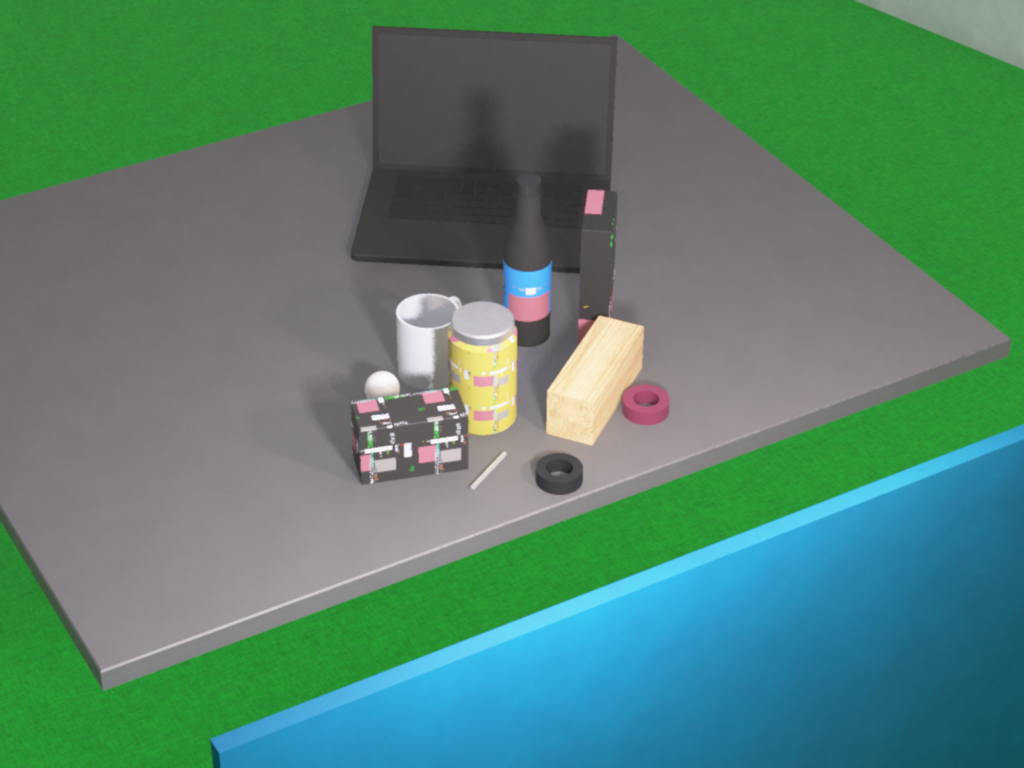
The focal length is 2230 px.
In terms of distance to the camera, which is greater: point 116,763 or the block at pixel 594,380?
Point 116,763
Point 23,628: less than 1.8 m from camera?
No
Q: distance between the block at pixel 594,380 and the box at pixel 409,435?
About 0.24 m
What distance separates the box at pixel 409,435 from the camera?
About 2.59 m
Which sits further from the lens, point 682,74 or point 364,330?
Point 682,74
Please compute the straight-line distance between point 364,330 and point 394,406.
About 0.28 m
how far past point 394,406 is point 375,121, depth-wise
About 0.53 m
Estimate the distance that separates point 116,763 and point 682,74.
About 2.50 m
